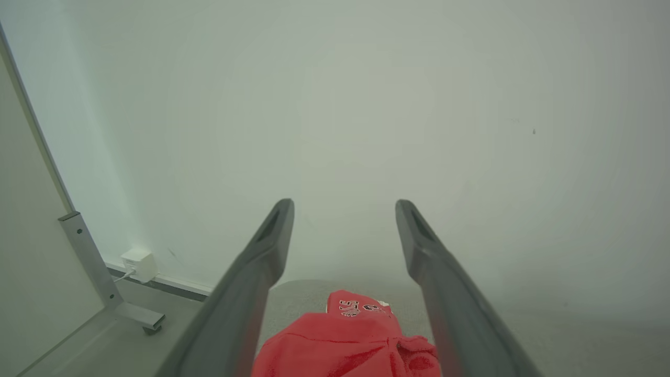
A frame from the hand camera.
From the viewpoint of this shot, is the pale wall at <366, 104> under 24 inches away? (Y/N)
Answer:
Y.
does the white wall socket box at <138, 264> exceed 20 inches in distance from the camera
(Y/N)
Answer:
Y.
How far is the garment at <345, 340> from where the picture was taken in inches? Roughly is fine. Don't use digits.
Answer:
Eight inches.
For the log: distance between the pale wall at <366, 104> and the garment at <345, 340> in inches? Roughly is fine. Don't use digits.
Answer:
Fifteen inches.
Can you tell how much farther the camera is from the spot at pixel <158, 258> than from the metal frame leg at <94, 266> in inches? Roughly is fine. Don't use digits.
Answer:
Five inches.
